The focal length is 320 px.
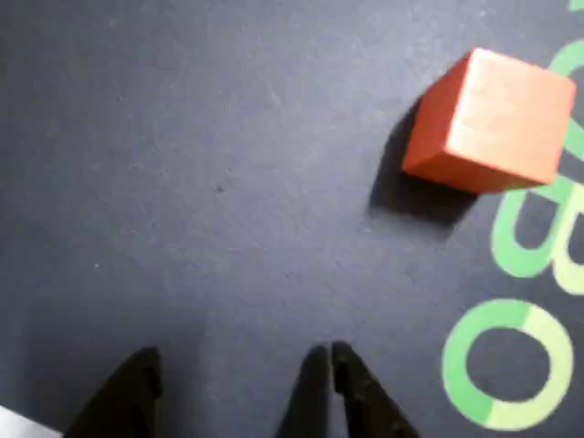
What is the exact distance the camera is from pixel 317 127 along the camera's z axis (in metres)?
0.094

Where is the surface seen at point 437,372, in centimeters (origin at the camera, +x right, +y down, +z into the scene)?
(4.5, 4.5, 9.7)

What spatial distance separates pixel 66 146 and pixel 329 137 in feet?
0.250

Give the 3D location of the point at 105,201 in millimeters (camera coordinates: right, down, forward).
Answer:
(-53, -6, 91)

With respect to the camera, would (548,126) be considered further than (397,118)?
No

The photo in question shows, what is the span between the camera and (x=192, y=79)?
9.2 centimetres

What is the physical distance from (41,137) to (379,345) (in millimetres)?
116

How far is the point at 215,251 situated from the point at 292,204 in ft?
0.087

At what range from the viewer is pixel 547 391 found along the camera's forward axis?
3.91 inches

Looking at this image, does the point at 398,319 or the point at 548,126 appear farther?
the point at 398,319

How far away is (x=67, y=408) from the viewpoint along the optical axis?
0.092 metres

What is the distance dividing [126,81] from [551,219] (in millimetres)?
134

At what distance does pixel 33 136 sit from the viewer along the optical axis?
0.296 ft

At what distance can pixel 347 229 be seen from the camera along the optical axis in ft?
0.312

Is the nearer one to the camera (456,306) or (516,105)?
(516,105)

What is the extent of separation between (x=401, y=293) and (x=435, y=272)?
12 millimetres

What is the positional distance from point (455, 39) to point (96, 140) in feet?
0.365

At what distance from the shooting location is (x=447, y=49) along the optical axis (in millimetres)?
96

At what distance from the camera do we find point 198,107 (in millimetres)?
92

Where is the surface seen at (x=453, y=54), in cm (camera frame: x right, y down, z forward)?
(4.9, -5.1, 9.6)

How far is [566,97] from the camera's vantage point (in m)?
0.069
